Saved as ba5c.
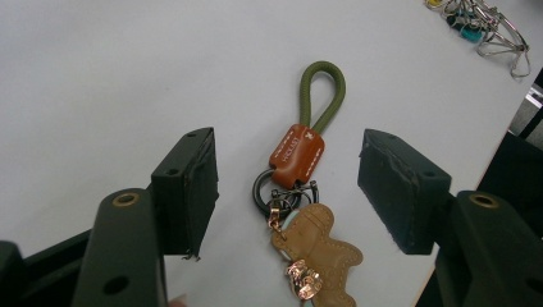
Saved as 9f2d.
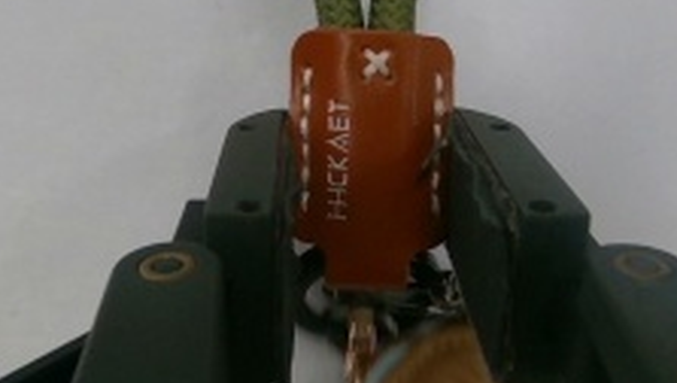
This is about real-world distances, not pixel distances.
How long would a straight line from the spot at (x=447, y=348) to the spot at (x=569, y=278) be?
0.031 m
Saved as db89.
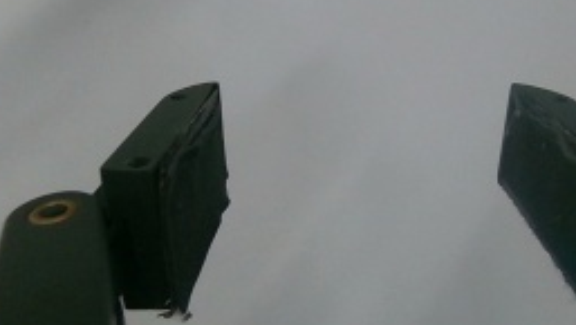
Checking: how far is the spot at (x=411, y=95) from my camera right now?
0.217 m
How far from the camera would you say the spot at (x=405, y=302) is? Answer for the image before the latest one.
0.102 m
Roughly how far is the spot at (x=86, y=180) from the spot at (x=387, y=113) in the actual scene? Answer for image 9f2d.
0.061 m
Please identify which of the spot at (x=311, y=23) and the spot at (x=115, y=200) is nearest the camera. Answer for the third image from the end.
the spot at (x=115, y=200)
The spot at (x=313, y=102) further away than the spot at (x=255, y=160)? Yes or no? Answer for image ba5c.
yes
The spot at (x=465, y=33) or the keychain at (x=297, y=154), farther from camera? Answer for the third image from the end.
the spot at (x=465, y=33)
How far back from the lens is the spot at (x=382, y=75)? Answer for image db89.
0.220 m
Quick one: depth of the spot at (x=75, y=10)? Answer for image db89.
0.226 m
